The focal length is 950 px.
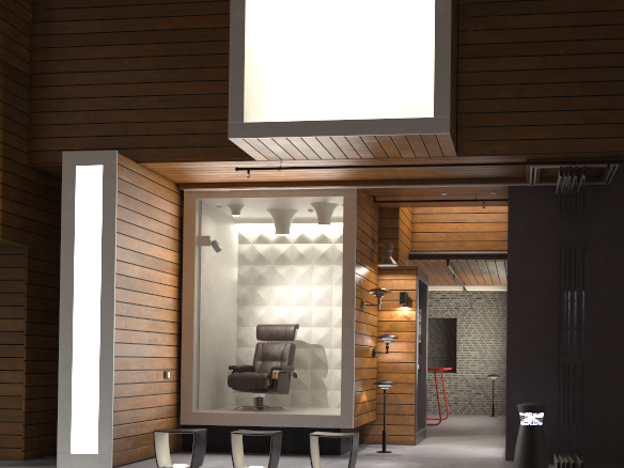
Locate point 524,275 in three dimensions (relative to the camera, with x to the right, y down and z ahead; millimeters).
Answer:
(2333, 445, 10316)

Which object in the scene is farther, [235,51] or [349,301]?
[349,301]

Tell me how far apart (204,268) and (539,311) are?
393 centimetres

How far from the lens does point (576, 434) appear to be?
9.63m

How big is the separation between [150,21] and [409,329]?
15.9ft

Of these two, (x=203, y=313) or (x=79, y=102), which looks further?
(x=203, y=313)

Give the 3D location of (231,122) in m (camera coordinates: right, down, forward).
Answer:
(-0.72, -0.99, 8.78)

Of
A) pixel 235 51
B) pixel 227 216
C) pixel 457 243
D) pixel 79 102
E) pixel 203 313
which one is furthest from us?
pixel 457 243

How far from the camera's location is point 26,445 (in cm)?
985

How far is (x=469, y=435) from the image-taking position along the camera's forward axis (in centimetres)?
1362

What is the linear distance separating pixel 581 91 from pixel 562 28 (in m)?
0.64

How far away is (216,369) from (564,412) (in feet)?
14.9

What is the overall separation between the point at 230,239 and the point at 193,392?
232cm

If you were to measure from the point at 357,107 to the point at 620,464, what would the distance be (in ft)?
15.6

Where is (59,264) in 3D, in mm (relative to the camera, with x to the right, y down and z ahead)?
(-2803, 351, 10769)

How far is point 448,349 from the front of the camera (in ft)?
67.5

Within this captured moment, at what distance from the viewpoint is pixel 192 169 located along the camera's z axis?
10.2 m

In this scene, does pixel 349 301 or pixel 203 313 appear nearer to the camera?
pixel 349 301

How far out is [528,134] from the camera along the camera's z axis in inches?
359

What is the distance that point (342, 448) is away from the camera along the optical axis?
10632 millimetres

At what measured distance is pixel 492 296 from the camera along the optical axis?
19.6 m

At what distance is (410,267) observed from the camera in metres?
12.2

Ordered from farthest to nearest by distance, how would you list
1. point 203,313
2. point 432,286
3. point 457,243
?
1. point 432,286
2. point 457,243
3. point 203,313
